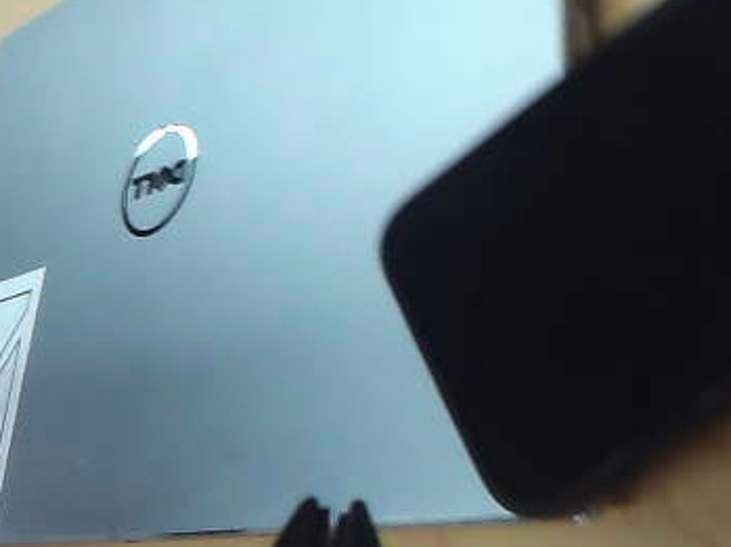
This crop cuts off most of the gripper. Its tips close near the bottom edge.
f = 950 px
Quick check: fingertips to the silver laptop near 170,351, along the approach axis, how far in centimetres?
15.3 cm.
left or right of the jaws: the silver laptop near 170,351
Left.
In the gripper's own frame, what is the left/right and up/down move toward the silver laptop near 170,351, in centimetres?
7.1 cm left, 11.5 cm down.
